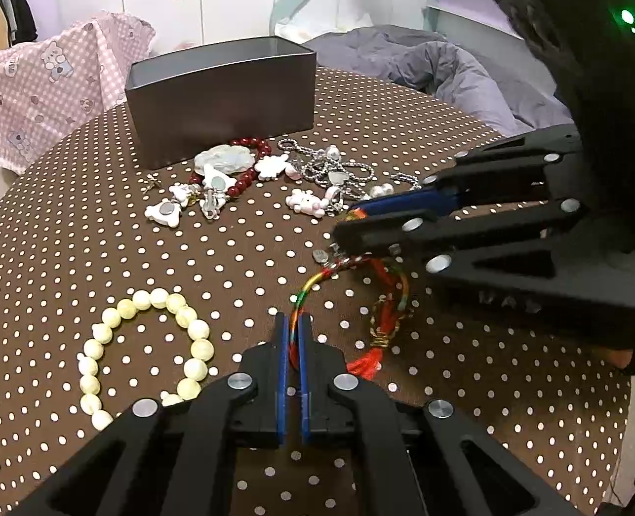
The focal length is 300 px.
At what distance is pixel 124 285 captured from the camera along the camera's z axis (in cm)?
13.5

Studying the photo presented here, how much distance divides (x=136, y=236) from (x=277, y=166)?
0.329 ft

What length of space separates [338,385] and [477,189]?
0.11 metres

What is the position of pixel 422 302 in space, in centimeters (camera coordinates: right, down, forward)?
(5.2, 2.2, 14.3)

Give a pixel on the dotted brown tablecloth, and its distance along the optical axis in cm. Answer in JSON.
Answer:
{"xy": [93, 262], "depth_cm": 14.1}

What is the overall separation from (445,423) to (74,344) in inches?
6.16

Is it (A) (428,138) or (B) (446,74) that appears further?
(B) (446,74)

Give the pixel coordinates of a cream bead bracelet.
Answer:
(142,351)

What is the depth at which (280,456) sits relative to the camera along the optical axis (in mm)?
95

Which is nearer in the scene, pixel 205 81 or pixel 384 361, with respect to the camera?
pixel 384 361

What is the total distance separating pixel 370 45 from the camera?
3.833 ft

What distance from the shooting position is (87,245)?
0.15 m

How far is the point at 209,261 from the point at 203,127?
110 mm

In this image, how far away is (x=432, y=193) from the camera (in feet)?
0.43

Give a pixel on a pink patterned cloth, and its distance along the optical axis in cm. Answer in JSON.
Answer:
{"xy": [54, 85], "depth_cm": 51.9}

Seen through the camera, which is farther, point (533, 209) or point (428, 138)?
point (428, 138)

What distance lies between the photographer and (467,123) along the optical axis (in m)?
0.29

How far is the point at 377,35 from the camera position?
3.980 feet

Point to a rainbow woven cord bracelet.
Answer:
[315, 282]

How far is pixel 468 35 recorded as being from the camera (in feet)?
4.54

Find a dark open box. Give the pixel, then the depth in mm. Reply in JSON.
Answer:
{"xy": [221, 90], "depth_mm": 180}

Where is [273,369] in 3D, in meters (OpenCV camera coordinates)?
(-0.013, 0.033, 0.086)

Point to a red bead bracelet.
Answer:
(254, 142)
